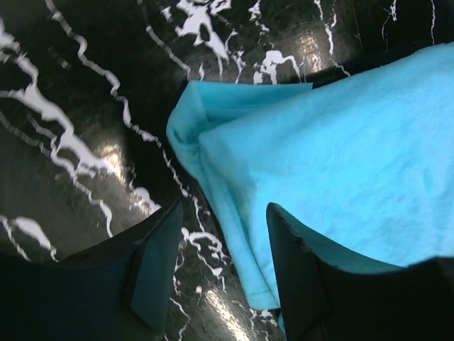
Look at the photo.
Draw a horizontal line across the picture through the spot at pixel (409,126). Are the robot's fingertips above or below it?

Below

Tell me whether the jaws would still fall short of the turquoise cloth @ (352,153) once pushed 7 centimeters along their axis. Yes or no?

No

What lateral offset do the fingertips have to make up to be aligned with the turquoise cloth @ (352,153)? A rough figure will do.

8 centimeters right

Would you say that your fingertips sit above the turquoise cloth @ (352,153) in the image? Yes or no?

No

